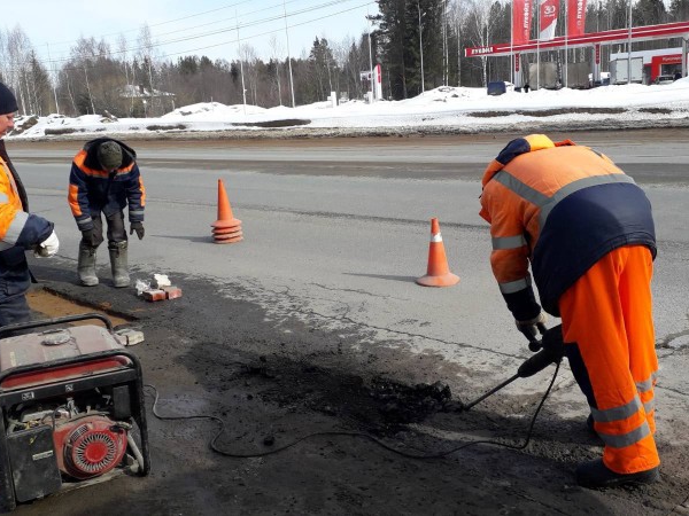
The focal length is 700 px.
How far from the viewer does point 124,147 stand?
24.3ft

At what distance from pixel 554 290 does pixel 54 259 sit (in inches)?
310

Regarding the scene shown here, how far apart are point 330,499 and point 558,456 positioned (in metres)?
1.25

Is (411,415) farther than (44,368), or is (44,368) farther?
(411,415)

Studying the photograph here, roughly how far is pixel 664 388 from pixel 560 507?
1631 mm

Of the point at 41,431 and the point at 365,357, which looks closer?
the point at 41,431

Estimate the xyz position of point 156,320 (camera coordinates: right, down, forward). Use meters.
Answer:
(-1.74, 0.58, 6.50)

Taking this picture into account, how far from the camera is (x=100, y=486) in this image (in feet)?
11.9

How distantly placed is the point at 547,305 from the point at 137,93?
3144 inches

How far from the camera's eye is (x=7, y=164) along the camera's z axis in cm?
457

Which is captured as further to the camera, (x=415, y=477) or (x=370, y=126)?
(x=370, y=126)

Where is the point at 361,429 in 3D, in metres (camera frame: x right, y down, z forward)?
(0.10, 1.02, 4.15)

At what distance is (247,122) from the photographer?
40.3 meters

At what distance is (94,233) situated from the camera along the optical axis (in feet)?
25.1

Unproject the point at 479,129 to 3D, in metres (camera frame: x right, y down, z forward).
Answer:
(5.09, -4.87, 26.43)

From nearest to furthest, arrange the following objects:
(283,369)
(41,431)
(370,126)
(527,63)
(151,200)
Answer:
(41,431)
(283,369)
(151,200)
(370,126)
(527,63)

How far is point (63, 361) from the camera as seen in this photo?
3371 millimetres

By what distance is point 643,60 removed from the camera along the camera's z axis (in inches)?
2289

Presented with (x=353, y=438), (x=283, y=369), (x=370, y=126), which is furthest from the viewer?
(x=370, y=126)

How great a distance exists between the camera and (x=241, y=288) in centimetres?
747

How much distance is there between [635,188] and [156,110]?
75.2 meters

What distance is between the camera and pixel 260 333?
19.7 ft

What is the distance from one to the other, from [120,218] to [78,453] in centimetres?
476
